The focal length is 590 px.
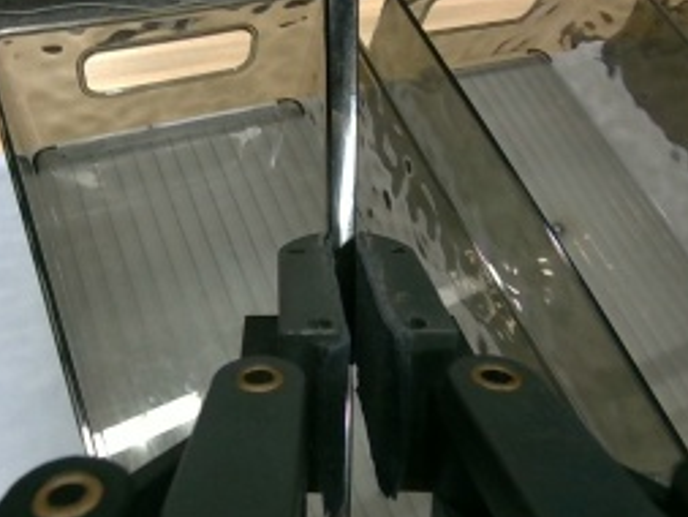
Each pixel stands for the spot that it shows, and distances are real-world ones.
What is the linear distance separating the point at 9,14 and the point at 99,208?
1143 millimetres

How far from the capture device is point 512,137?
0.371 meters

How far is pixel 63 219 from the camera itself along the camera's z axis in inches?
10.65

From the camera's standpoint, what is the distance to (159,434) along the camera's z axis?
0.785 feet

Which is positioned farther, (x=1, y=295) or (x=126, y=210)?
(x=126, y=210)

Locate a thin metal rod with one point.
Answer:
(338, 80)

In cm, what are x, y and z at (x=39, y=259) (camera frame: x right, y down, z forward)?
(-9.8, 0.1, 18.2)

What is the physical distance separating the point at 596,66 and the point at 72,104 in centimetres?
31.2

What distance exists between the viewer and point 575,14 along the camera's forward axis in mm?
381

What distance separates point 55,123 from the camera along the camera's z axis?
0.909 feet

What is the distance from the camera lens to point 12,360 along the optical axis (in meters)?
0.239

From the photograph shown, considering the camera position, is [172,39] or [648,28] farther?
[648,28]

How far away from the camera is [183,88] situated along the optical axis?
0.976 feet

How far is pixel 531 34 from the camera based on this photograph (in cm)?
39.2

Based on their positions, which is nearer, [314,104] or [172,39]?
[172,39]

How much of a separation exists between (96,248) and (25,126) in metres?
0.068

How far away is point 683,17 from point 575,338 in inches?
9.76

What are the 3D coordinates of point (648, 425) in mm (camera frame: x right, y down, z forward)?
(109, 60, 223)
